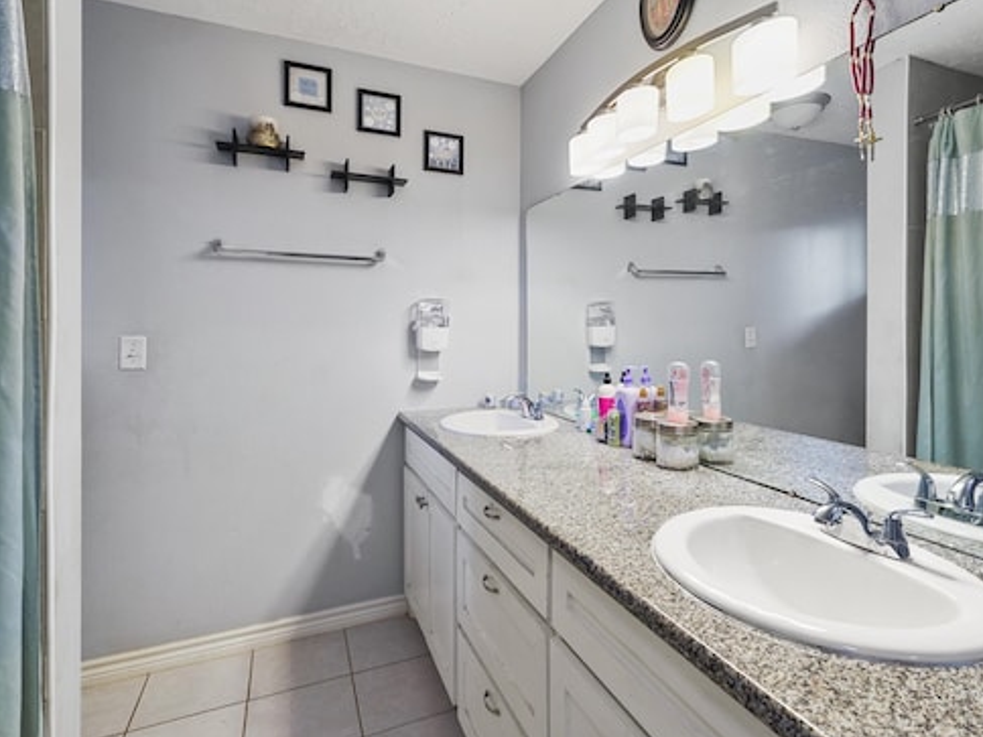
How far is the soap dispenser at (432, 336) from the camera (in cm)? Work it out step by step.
Opposite edges: (429, 298), (429, 384)
Real size: about 36.9 cm
Size in pixels = 384 - 298 = 86 px
Focal length: about 550 px
Distance from the camera = focal length * real size / size in pixels = 550 * 36.9 / 86 = 236.0 cm
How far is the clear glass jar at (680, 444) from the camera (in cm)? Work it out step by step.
Opposite edges: (676, 421), (676, 470)
Real size: about 12.5 cm
Size in pixels = 470 - 421 = 49 px
Distance from the camera = focal length * real size / size in pixels = 550 * 12.5 / 49 = 140.3 cm
